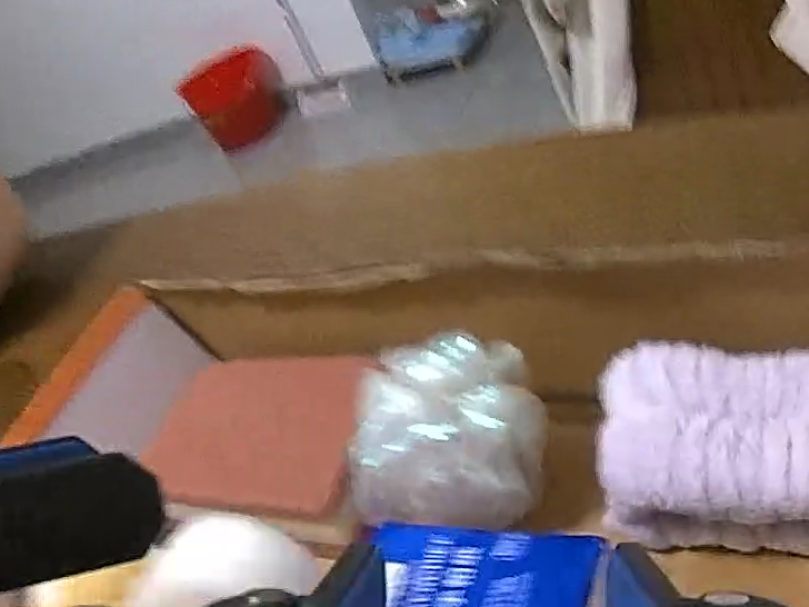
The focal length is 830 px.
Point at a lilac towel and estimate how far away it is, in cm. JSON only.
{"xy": [776, 449], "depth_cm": 20.5}
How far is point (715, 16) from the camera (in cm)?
83.0
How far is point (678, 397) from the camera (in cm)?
22.4
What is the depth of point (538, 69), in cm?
240.8
